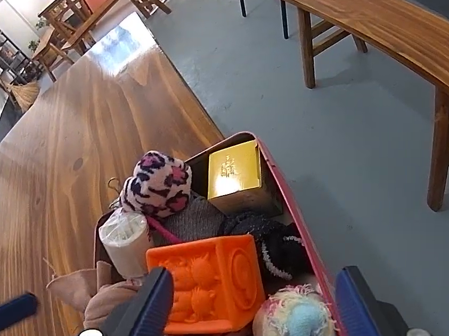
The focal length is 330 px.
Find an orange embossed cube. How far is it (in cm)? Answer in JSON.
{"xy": [206, 282], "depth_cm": 17.4}
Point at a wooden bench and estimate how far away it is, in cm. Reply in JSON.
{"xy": [408, 39], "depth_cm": 70.0}
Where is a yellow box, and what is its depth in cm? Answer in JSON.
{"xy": [233, 173], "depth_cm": 24.2}
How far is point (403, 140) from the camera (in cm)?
108.8
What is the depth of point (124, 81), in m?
0.507
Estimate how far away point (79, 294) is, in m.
0.241
